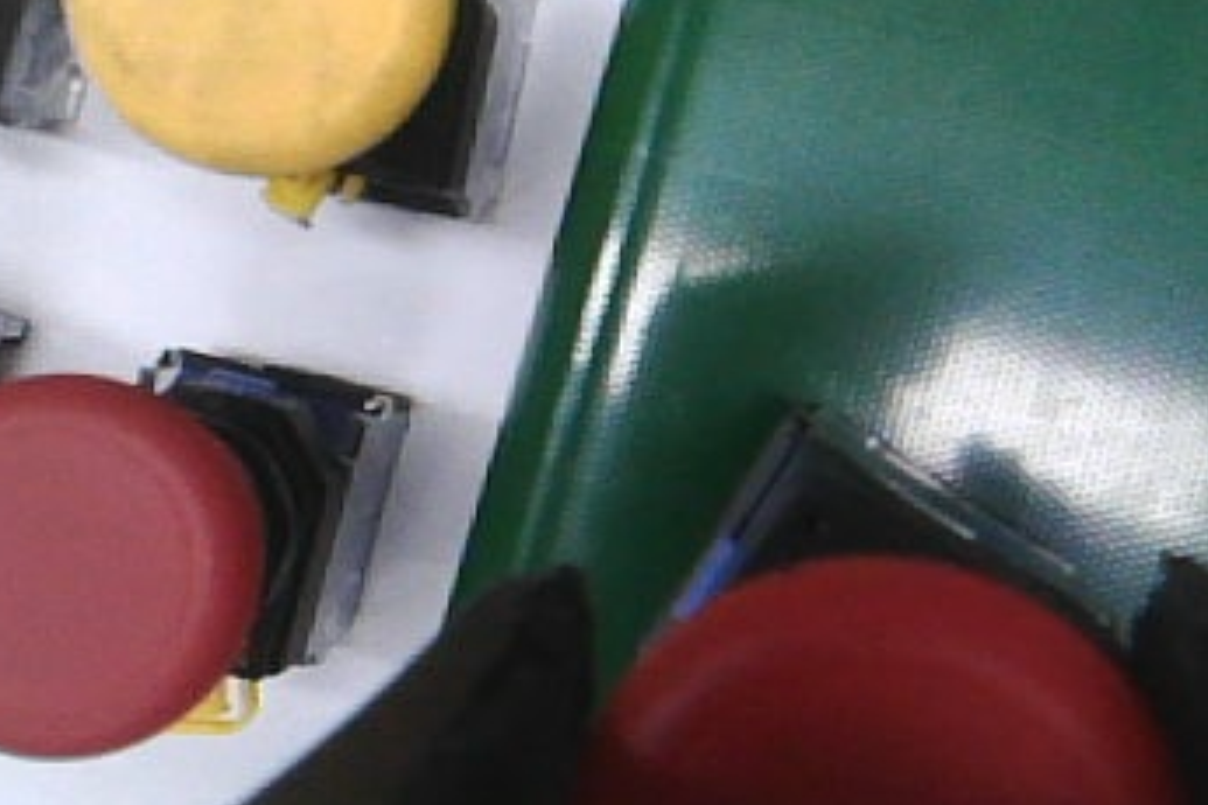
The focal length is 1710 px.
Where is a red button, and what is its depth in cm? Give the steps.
Position in the image: (68, 537)
Opposite edges: (64, 376), (64, 754)
Apparent size = 754 − 376 = 378 px
Real size ≈ 3.7 cm
Distance = focal length × real size / apparent size = 1710 × 3.7 / 378 = 16.7 cm
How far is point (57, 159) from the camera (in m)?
0.247
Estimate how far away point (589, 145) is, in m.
0.186
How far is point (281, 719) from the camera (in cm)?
24.5
